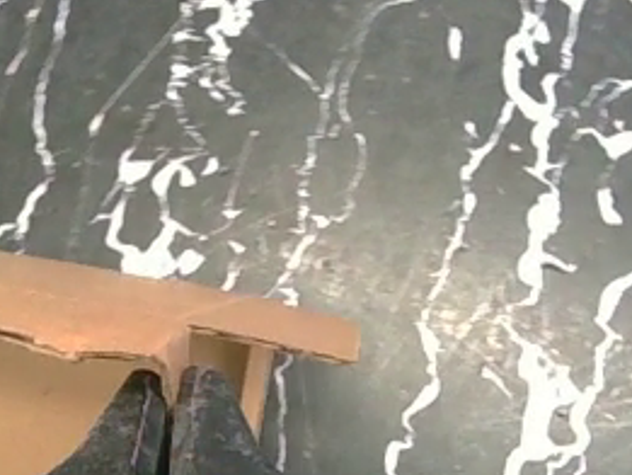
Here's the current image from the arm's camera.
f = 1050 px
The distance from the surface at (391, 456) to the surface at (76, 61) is 159 mm.
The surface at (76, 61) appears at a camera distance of 335 mm.
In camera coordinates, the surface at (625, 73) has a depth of 336 mm.
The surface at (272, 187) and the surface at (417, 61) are 61 mm apart.
